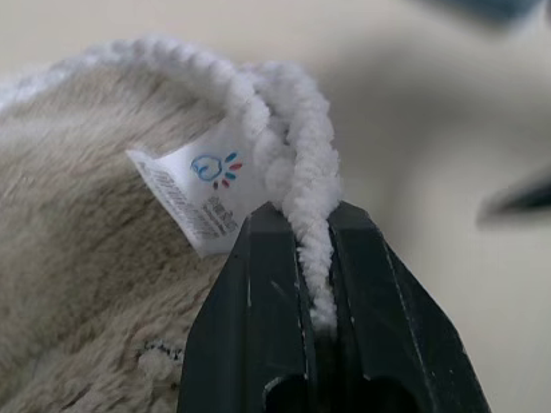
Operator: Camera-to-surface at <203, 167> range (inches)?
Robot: 4.2 in
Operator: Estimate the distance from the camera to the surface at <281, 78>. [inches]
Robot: 4.3 in
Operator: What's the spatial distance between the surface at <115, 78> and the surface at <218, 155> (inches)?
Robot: 1.8 in
